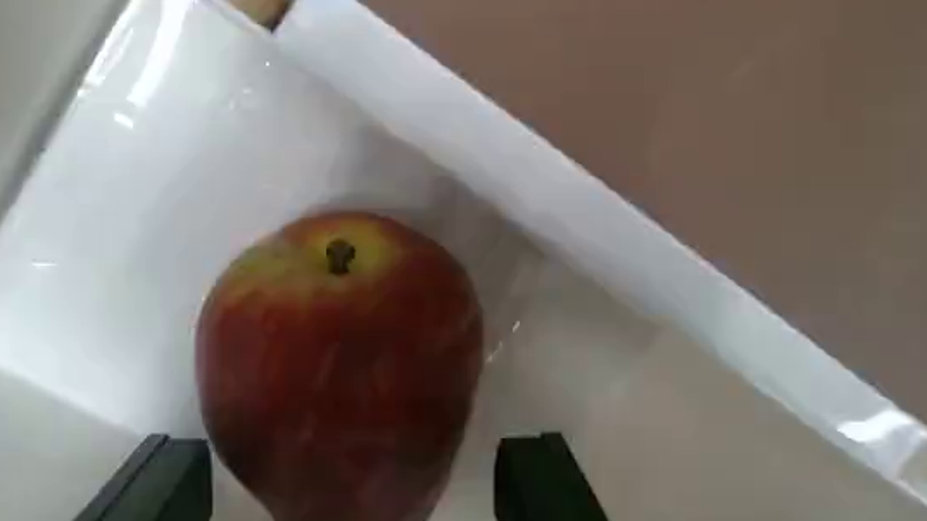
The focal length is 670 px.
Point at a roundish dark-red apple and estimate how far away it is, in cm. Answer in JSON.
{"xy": [340, 383], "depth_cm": 14.0}
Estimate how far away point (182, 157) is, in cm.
19.1
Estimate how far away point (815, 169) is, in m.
0.217
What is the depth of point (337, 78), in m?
0.085
